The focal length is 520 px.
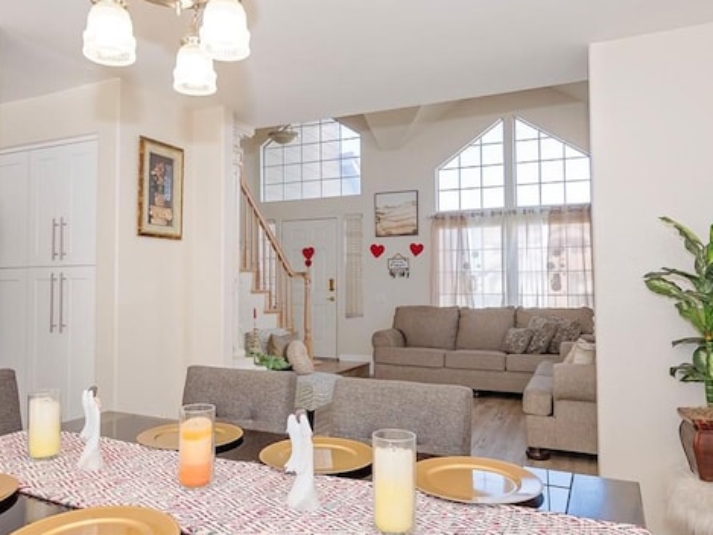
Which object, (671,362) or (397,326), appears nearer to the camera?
(671,362)

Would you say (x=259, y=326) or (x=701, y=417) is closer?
(x=701, y=417)

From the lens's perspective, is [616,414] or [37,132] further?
[37,132]

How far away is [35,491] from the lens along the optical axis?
1.08 metres

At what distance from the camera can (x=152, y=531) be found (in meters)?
0.88

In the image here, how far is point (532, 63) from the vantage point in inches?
110

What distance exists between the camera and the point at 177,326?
328 centimetres

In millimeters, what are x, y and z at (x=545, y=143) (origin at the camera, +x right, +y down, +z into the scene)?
(2437, -1605, 7044)

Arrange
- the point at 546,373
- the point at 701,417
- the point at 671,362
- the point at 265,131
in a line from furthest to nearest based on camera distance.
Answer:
the point at 265,131 → the point at 546,373 → the point at 671,362 → the point at 701,417

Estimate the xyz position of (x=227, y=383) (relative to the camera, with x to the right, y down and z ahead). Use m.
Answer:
(-0.47, 0.42, 1.86)

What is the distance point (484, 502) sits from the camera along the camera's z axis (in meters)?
1.06

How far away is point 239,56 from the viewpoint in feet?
4.19

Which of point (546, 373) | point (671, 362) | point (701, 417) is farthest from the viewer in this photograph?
point (546, 373)

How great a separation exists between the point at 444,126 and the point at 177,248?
521 cm

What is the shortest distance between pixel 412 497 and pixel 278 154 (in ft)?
26.8

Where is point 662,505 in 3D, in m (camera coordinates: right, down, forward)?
(1.39, 1.09, 2.44)

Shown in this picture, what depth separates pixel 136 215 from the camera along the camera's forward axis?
118 inches

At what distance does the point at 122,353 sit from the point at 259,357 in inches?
74.0

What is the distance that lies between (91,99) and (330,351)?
221 inches

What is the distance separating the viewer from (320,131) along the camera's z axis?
8.37m

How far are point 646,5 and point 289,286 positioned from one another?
3.98 m

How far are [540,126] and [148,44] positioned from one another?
574 centimetres

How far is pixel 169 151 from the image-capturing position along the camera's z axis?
3.26 metres
